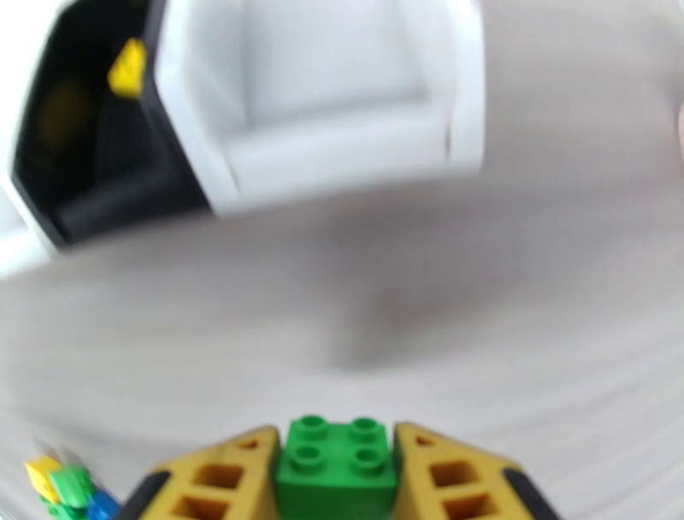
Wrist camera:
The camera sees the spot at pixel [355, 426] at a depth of 8.7 cm.
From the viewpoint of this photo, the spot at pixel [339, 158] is 13.8 cm away.
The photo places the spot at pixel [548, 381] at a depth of 15.4 cm.
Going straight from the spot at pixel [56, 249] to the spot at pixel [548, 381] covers 29.6 cm.
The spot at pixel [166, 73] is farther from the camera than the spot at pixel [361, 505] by 3.8 cm.
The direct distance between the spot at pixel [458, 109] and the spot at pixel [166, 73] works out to 11.3 cm.
